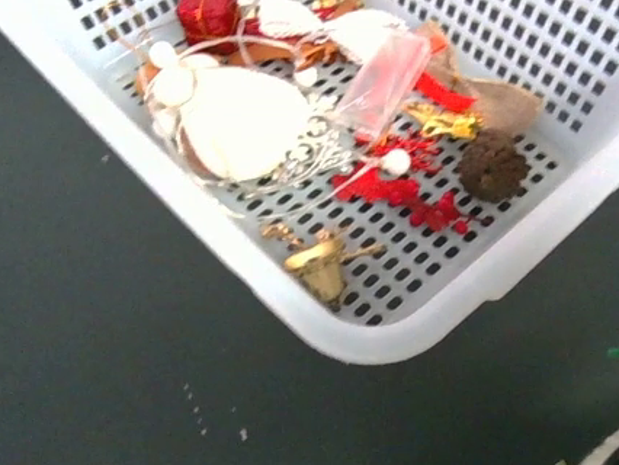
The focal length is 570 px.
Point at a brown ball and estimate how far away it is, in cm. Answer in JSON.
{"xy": [493, 167], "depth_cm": 32.3}
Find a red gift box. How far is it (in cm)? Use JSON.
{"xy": [208, 6], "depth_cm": 36.0}
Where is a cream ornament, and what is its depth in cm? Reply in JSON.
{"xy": [243, 121], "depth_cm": 33.7}
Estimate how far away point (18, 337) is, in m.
0.312
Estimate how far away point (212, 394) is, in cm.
30.2
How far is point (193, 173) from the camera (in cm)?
34.5
